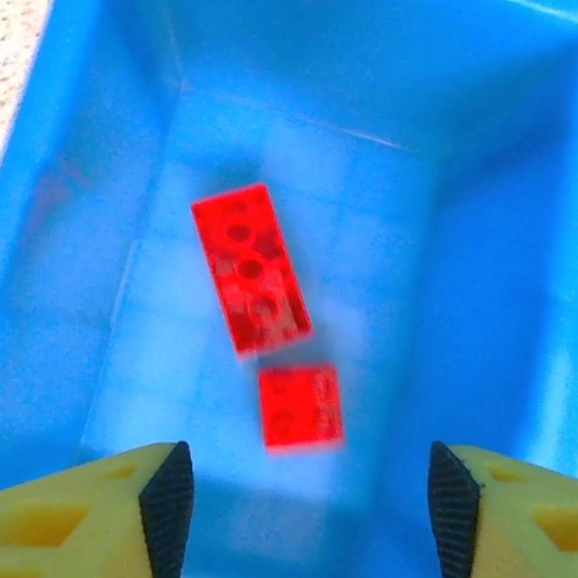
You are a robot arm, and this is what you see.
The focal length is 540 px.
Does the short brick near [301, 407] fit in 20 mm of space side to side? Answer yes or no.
no
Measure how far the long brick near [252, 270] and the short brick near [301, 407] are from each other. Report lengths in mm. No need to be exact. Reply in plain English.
Estimated: 58 mm.
